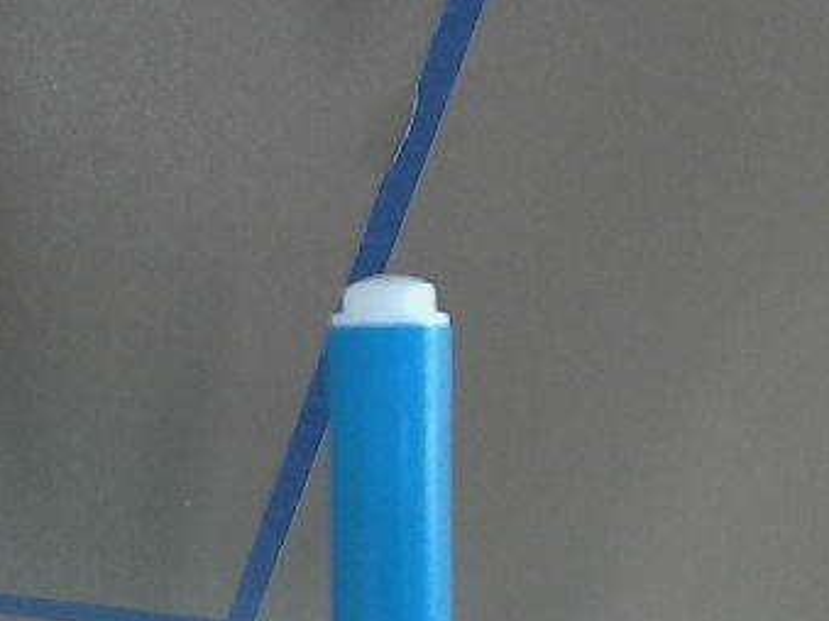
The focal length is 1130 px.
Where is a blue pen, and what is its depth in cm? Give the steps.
Location: (392, 350)
Opposite edges: (333, 606), (448, 606)
Size in the image = 448 - 333 = 115 px
Actual size ≈ 1.4 cm
Depth = focal length · actual size / size in the image = 1130 · 1.4 / 115 = 13.8 cm
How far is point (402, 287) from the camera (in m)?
0.13
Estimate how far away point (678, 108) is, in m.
0.32
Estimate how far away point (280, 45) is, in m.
0.29
